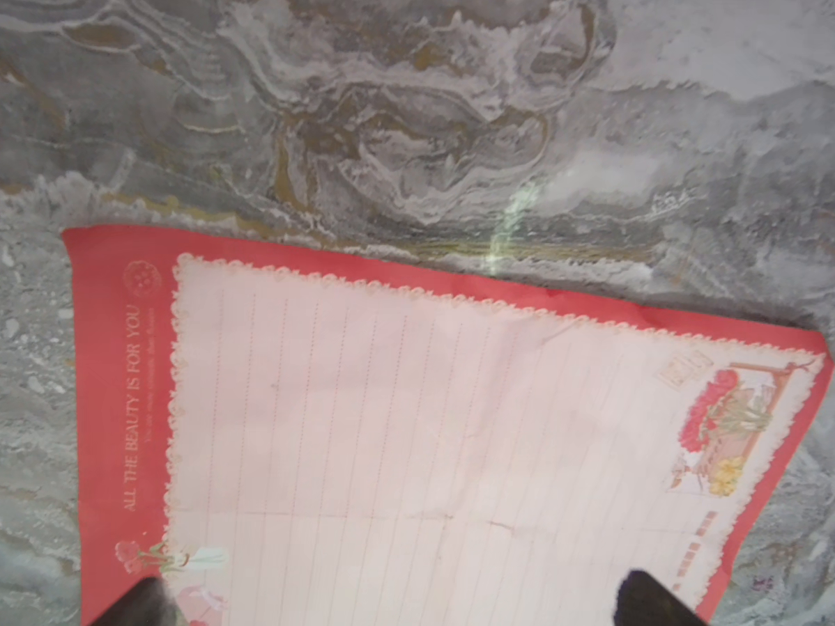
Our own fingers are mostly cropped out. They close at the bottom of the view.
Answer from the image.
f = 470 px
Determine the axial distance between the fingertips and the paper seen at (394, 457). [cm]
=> Still 6.3cm.
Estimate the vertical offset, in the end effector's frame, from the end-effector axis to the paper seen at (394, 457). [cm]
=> It's 2.2cm down.
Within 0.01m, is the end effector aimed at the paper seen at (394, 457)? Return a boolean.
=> False
